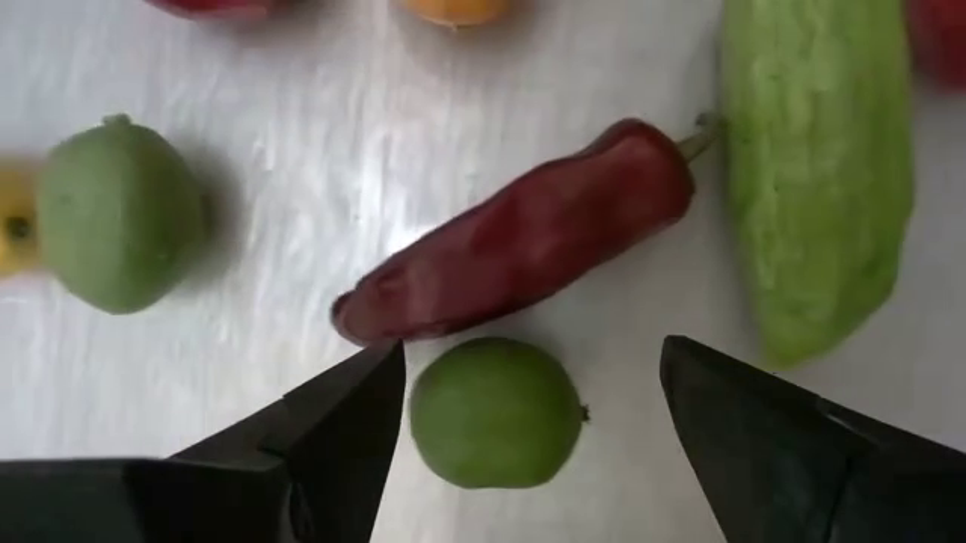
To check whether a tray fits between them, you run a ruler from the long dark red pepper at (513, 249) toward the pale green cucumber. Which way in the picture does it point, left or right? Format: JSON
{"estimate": "right"}
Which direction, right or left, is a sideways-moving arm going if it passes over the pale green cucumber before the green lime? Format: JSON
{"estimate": "left"}
